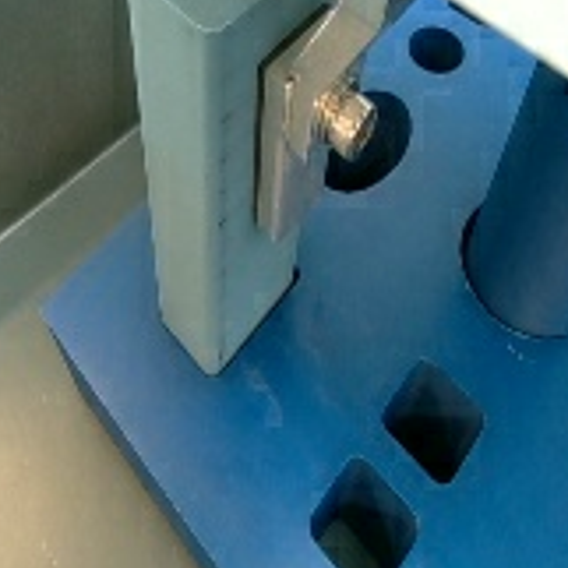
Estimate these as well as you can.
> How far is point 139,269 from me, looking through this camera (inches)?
Approx. 7.4 in.
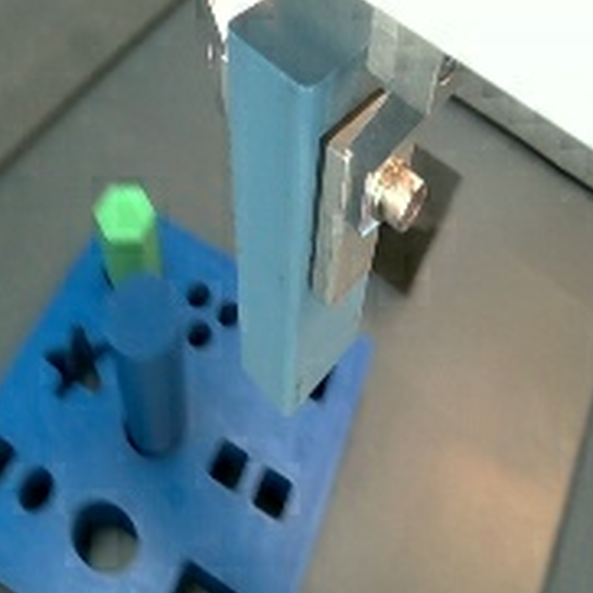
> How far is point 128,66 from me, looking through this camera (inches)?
Approx. 22.2 in.
